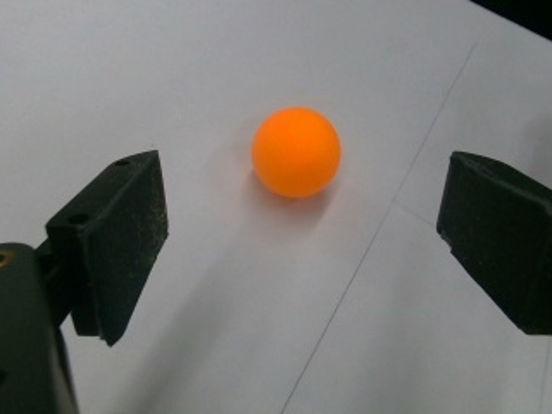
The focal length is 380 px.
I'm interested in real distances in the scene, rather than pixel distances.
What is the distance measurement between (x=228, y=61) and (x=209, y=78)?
0.020m

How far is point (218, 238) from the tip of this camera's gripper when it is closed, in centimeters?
6.6

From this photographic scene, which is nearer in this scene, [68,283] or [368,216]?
[68,283]

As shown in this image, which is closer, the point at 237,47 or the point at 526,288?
the point at 526,288

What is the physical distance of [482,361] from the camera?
0.521ft

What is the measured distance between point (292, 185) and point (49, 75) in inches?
5.49

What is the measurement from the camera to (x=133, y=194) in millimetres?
86

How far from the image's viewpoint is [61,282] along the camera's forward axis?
72 mm

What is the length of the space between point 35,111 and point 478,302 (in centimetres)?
22.8

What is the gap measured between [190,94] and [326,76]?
88 millimetres

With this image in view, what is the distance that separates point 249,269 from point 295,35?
0.173 meters

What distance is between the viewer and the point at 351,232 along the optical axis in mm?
180

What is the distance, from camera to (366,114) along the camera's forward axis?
0.741 feet

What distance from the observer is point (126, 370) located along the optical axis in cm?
13.0

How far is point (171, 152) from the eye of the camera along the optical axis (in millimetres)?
181

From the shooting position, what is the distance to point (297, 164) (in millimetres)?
153

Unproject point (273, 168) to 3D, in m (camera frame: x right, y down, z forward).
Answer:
(-0.001, -0.016, 0.156)

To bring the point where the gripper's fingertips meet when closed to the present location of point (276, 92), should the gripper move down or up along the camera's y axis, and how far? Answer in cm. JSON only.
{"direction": "up", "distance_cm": 6.3}

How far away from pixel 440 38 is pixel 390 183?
16.4 cm

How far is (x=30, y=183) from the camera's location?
0.519 feet

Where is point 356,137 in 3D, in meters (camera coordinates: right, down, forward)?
(0.046, -0.040, 0.214)

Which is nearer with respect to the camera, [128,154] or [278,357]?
[278,357]

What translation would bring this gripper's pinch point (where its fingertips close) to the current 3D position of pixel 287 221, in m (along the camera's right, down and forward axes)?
(0.000, 0.011, 0.068)

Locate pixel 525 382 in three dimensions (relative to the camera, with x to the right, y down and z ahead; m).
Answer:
(0.107, 0.075, 0.158)

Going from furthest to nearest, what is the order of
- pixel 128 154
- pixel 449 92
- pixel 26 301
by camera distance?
pixel 449 92 → pixel 128 154 → pixel 26 301

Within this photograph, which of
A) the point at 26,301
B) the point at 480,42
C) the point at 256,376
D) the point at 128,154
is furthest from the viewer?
the point at 480,42

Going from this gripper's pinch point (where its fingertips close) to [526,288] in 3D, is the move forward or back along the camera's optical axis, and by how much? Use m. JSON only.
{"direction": "back", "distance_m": 0.031}
